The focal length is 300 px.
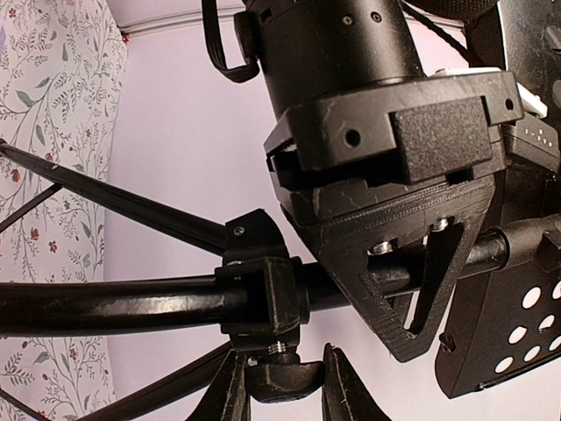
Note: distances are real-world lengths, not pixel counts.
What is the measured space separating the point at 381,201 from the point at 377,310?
39mm

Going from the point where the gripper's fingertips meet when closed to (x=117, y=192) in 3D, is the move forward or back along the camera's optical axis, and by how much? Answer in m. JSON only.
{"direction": "forward", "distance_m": 0.047}

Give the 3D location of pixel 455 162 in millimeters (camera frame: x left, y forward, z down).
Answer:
(-37, 56, -10)

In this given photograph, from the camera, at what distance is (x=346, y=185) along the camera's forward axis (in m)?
0.072

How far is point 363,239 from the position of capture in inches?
3.02

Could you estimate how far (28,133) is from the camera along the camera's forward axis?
0.873ft

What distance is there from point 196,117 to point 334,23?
525mm

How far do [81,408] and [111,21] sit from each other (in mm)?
707

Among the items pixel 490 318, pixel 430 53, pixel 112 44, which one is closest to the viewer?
pixel 490 318

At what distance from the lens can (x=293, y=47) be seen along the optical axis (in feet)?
0.256

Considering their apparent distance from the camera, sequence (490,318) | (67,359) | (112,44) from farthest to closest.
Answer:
(112,44), (67,359), (490,318)

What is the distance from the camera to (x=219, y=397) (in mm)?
66

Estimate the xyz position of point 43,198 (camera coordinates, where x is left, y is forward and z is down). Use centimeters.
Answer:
(16.5, 16.1, -0.7)

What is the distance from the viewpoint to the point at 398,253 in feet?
0.362

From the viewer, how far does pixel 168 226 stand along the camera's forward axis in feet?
0.417

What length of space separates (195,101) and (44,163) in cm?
43.4

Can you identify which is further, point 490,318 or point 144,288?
point 490,318

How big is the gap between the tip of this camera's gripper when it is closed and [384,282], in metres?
0.046

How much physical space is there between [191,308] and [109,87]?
606mm

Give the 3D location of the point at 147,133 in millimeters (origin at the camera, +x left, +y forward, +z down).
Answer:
(262, 531, -146)

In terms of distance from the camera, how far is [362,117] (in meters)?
0.052

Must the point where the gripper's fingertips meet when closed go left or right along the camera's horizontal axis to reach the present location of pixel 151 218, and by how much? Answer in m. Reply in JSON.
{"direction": "left", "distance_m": 0.062}

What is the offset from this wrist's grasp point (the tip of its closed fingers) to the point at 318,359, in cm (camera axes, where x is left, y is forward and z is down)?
(-5.7, 33.9, 18.7)

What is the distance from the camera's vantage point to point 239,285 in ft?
0.256

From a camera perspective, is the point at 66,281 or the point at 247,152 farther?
the point at 247,152

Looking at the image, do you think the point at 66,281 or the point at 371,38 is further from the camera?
the point at 66,281

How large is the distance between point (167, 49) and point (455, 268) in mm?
724
